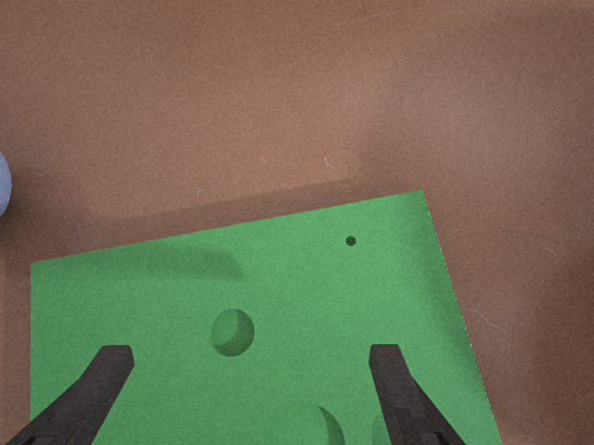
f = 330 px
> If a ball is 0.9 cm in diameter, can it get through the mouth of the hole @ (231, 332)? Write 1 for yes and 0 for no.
1
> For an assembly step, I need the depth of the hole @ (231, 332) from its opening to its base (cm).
0.4 cm
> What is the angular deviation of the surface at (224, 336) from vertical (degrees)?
90 degrees
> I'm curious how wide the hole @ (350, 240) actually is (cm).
0.4 cm
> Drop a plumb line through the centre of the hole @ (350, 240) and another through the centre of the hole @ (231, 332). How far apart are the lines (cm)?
5.8 cm
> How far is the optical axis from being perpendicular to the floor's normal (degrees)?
75 degrees
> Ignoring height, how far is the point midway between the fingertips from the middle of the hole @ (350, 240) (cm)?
5.2 cm
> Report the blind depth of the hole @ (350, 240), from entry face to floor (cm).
0.4 cm
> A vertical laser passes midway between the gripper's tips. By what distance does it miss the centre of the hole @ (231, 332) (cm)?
1.3 cm
